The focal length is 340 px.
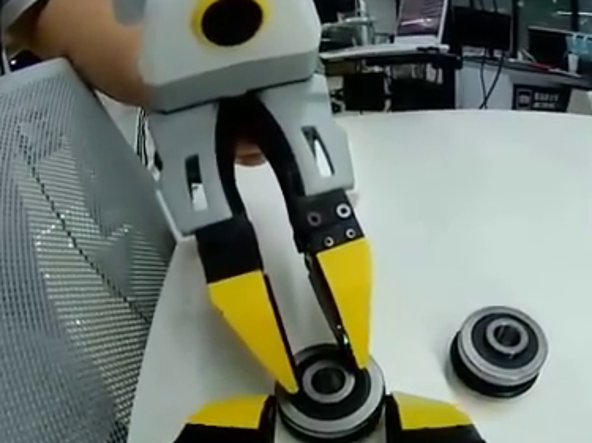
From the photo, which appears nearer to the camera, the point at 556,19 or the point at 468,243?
the point at 468,243

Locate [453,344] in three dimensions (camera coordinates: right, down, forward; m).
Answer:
(0.070, 0.054, 0.129)

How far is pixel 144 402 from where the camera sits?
0.131m

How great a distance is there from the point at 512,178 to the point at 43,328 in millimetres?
393

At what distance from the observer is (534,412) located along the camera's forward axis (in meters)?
0.095

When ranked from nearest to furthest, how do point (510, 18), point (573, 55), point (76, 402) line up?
point (76, 402), point (573, 55), point (510, 18)

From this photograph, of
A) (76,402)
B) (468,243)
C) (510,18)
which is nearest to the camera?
(76,402)

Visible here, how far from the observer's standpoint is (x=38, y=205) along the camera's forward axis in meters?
0.158

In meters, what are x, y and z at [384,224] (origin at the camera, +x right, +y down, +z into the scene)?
(0.064, 0.002, 0.237)

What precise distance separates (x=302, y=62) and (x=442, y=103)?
2.710 feet

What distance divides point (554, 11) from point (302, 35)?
4.019 m

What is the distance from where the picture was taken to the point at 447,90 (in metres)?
0.774

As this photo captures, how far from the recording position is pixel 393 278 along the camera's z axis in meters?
0.186

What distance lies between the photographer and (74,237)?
0.180 metres

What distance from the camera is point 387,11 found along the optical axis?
365.2 cm

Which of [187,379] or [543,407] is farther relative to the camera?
[187,379]

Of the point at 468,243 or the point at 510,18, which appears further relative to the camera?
the point at 510,18

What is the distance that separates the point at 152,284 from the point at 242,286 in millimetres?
146

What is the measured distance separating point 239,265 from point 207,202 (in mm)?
29

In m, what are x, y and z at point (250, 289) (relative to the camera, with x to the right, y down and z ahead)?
(-0.016, 0.024, 0.115)

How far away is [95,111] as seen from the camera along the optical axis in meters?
0.231

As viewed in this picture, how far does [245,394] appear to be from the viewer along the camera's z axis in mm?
132

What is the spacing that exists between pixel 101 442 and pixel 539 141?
0.578 m
